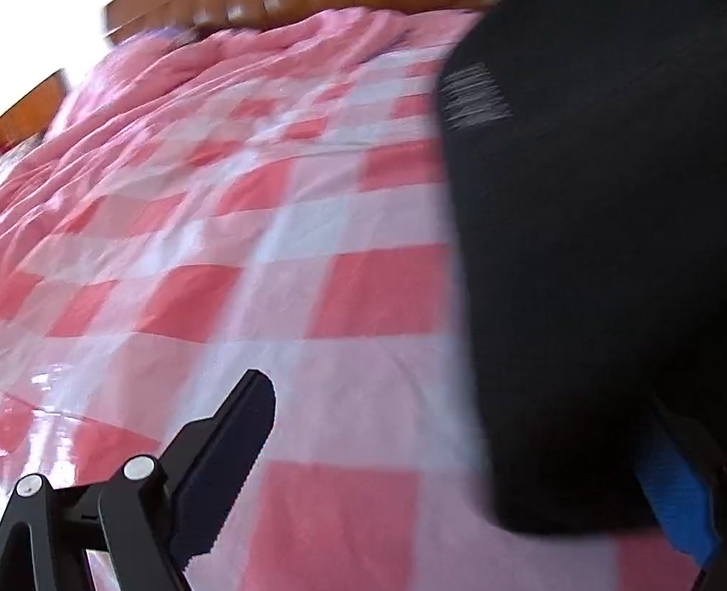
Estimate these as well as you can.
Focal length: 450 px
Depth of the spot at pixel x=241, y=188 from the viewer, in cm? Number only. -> 32.1
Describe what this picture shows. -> A gripper reaches over a bed with a red, pink and white checked sheet, with a large black item on the right and rumpled pink fabric towards the back.
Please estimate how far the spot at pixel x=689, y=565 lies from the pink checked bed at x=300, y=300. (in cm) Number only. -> 18.7
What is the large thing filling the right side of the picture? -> It is a dark black item that looks like fabric, with a small patch of pale marks near its upper left edge.
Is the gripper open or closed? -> It is open.
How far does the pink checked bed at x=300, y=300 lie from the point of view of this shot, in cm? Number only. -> 21.0
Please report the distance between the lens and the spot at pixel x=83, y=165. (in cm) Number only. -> 74.5
